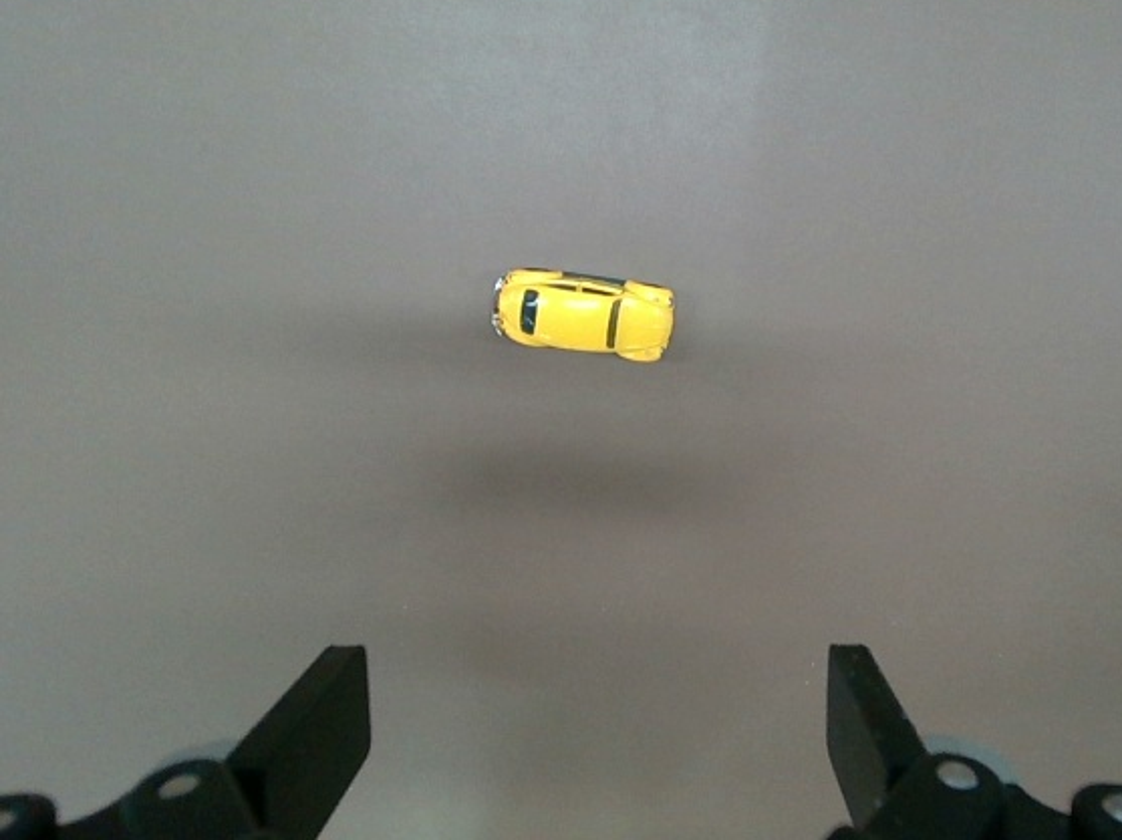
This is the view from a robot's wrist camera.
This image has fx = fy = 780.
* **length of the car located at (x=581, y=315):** 10.7 centimeters
